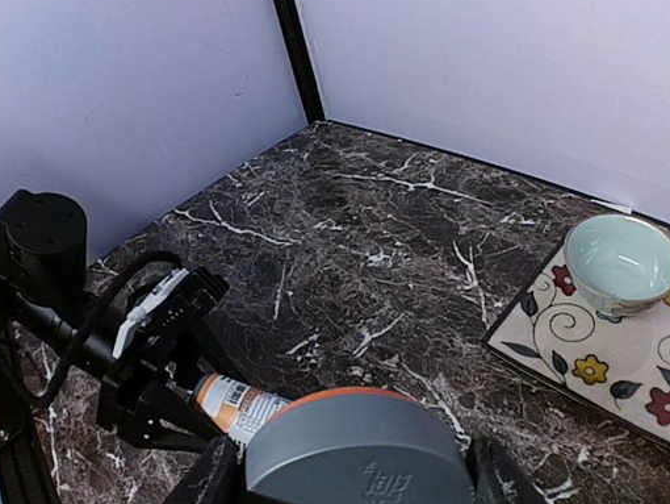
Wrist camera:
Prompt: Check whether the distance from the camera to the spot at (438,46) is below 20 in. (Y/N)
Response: N

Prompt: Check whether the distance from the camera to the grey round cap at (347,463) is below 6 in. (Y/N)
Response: Y

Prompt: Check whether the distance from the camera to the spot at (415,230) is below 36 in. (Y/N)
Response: Y

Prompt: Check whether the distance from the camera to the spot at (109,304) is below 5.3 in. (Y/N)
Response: N

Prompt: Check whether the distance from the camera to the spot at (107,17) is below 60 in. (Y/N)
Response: Y

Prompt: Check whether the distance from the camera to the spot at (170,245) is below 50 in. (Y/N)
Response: Y

